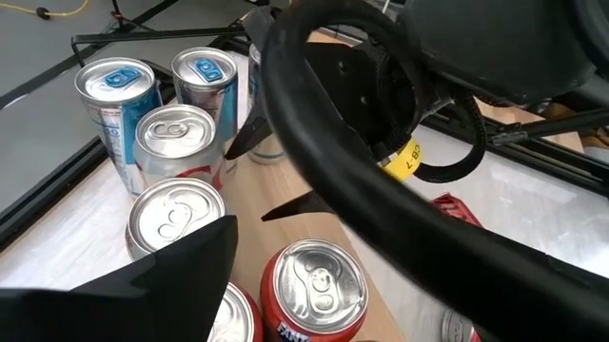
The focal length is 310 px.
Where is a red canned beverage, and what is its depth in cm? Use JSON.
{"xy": [314, 288], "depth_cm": 16.9}
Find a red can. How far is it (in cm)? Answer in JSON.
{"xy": [238, 324], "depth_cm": 15.2}
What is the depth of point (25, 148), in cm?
135.3
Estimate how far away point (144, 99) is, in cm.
22.1
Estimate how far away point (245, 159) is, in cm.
37.0
